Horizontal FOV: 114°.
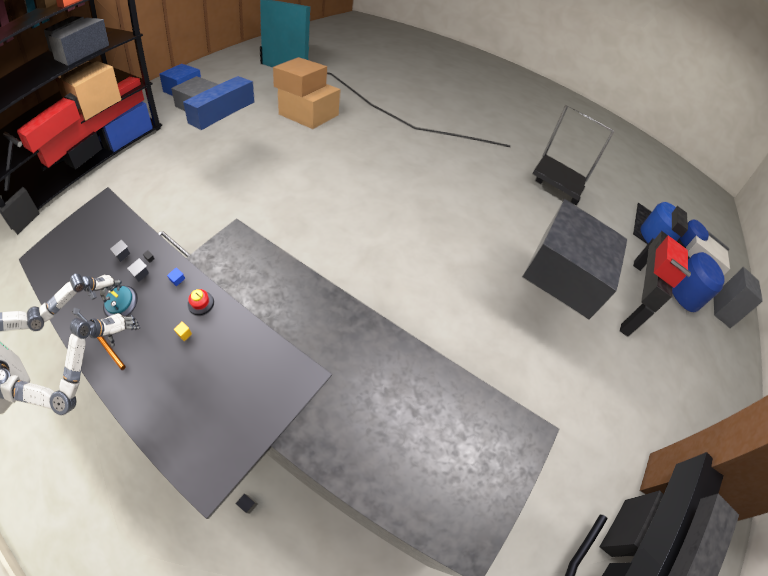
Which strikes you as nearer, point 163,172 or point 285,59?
point 163,172

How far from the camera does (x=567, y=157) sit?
171.91 inches

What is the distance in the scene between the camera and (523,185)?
3.817 meters

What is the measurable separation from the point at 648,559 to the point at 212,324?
8.078 ft

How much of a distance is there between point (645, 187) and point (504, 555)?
4.875 m

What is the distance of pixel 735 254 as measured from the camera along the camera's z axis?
12.913 ft

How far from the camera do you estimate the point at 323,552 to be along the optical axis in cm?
173.6

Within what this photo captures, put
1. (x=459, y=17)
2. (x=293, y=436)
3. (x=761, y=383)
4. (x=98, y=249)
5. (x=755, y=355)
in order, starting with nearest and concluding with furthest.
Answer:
(x=293, y=436)
(x=98, y=249)
(x=761, y=383)
(x=755, y=355)
(x=459, y=17)

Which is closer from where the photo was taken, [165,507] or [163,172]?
[165,507]

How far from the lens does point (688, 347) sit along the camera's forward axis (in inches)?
112.14

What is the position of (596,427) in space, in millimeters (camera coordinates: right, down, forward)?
(1514, 994, 2333)

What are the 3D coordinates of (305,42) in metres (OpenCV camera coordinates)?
(-1.035, -3.238, 4.297)

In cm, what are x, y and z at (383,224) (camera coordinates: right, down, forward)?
(-0.4, -53.1, 319.2)

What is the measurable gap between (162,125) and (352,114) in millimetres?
2287

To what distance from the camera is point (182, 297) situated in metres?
1.569

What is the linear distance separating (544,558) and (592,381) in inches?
52.91

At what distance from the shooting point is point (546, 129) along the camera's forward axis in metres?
4.737

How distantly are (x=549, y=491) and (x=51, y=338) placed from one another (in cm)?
370.3

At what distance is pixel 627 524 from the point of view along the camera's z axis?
175.7 centimetres

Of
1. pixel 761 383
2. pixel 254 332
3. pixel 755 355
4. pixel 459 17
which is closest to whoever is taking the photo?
pixel 254 332

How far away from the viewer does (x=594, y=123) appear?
5.258m

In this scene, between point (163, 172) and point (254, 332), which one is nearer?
point (254, 332)

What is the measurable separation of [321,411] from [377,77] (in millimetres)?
4984
